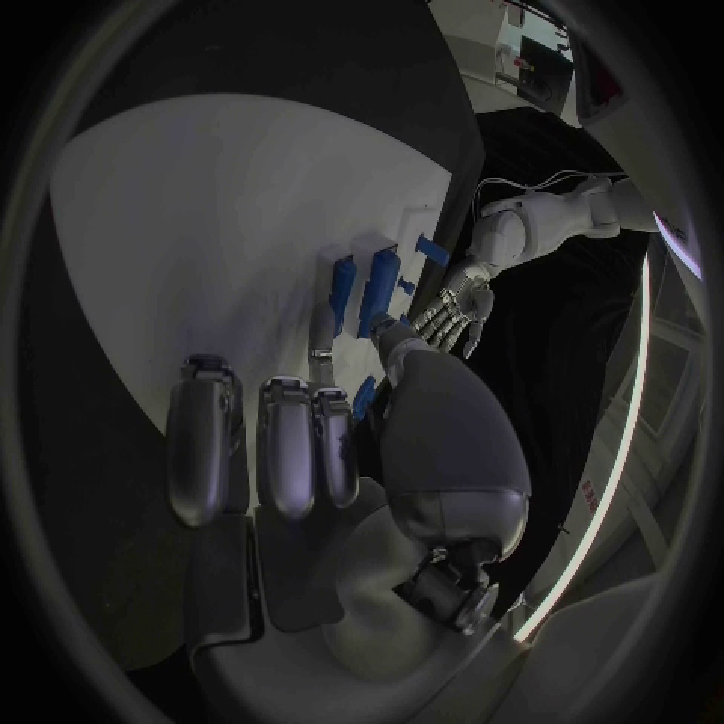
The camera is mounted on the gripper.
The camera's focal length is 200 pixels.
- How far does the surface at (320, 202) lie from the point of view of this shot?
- Roughly 100 mm
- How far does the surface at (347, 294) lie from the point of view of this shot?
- Roughly 134 mm
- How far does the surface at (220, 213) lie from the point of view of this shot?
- Roughly 61 mm
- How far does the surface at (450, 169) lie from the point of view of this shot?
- Roughly 246 mm
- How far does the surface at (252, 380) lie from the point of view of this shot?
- Roughly 119 mm
